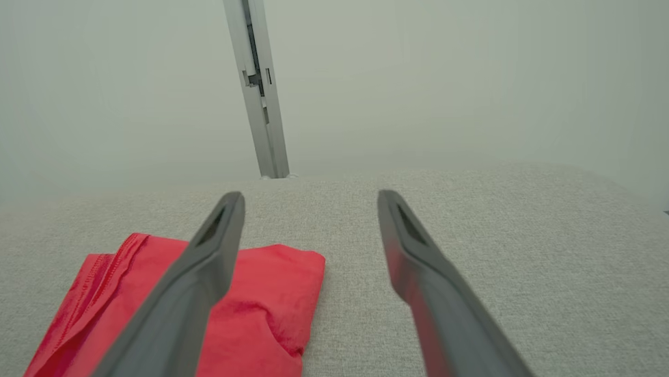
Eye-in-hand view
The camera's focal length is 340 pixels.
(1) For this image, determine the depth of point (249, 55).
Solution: 0.714 m
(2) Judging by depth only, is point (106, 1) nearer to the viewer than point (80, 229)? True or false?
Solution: False
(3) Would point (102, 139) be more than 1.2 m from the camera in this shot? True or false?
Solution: False
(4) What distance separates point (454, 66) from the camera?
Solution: 0.714 m
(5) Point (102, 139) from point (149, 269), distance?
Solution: 0.724 m
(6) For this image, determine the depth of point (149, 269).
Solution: 0.279 m
